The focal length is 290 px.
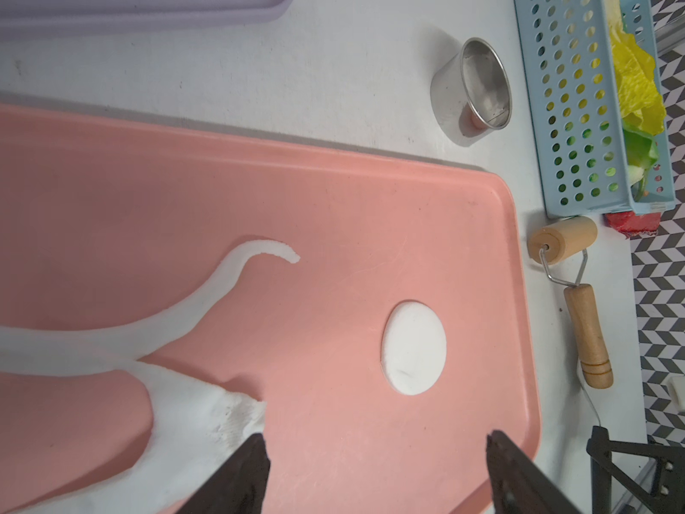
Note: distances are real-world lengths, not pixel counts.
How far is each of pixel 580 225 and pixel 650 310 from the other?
1.394 ft

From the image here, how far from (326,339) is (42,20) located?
0.197m

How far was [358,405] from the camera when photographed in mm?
195

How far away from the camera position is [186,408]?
14.3 cm

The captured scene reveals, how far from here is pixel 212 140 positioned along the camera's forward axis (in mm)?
162

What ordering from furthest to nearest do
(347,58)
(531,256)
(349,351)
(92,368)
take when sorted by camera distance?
1. (531,256)
2. (347,58)
3. (349,351)
4. (92,368)

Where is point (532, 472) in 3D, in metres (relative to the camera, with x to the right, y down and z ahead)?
(0.048, 0.051, 0.068)

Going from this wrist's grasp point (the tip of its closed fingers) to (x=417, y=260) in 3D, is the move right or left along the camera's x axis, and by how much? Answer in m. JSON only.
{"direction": "right", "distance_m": 0.059}

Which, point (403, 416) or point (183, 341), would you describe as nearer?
point (183, 341)

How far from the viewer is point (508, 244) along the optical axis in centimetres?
29.8

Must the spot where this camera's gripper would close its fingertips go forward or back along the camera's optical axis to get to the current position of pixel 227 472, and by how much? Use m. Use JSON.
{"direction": "back", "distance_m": 0.022}

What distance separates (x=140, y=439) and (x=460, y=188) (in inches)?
11.32

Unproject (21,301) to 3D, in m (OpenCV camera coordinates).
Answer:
(-0.130, 0.017, 0.122)

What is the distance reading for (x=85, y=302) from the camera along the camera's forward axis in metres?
0.132

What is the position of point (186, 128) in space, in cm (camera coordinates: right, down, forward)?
(-8.1, -6.2, 15.6)

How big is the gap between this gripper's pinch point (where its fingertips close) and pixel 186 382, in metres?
0.098

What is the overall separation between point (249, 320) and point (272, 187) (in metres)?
0.076

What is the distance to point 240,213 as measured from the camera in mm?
170

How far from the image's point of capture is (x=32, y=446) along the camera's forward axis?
0.391ft

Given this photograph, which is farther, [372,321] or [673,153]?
[673,153]

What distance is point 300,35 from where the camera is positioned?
205mm

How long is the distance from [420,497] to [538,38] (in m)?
0.470

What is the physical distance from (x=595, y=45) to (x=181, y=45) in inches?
15.35

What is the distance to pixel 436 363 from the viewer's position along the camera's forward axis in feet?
0.760

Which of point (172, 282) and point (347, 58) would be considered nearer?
point (172, 282)

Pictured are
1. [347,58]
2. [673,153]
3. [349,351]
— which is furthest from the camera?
[673,153]

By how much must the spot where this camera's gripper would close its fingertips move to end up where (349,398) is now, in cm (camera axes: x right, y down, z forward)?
(0.1, 3.6, 9.8)
